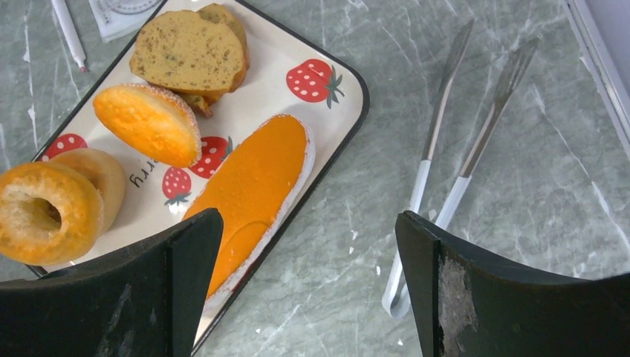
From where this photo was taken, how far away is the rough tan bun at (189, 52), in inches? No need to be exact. 12 inches
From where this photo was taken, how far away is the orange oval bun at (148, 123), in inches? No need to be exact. 11 inches
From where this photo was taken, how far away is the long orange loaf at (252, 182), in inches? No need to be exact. 11 inches
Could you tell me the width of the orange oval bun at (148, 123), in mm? 63 millimetres
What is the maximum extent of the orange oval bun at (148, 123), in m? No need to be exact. 0.11 metres
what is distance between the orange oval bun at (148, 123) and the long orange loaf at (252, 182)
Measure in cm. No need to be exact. 11 centimetres
